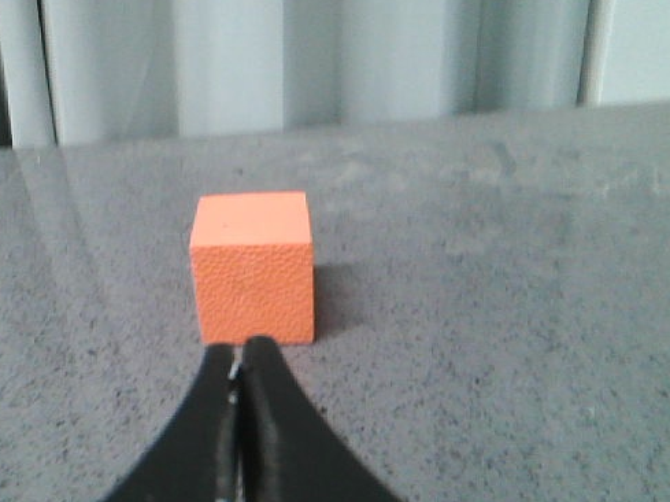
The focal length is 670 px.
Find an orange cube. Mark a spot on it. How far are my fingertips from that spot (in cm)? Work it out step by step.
Where the fingertips would meet: pixel (255, 391), depth: about 11.7 cm
Orange cube: pixel (250, 236), depth: about 33.0 cm
Forward = object depth - fingertip depth = 33.0 - 11.7 = 21.3 cm
Right of the fingertips: about 0.3 cm
Down from the fingertips: about -1.7 cm
Straight-line distance = sqrt(forward^2 + right^2 + down^2) = sqrt(21.3^2 + 0.3^2 + (-1.7)^2) = 21.4 cm
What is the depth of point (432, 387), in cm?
31.0
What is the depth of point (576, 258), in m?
0.41
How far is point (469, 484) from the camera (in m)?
0.26
